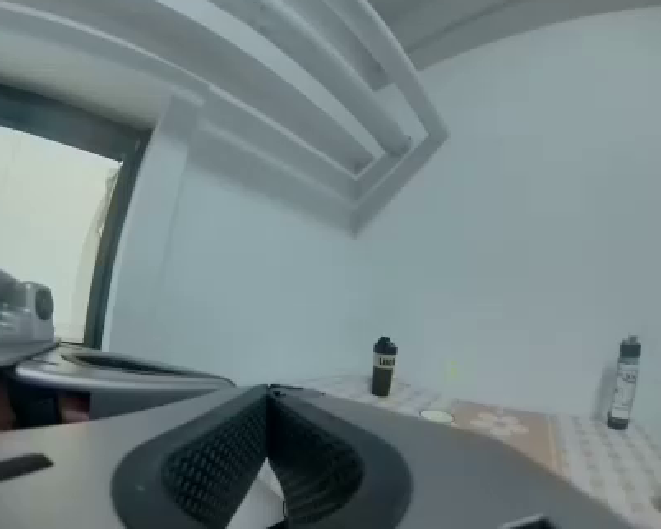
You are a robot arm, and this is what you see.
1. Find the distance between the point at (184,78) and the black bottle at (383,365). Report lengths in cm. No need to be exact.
Best guess: 123 cm.
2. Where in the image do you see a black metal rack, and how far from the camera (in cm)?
I can't find the black metal rack in this picture.
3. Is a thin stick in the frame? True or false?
False
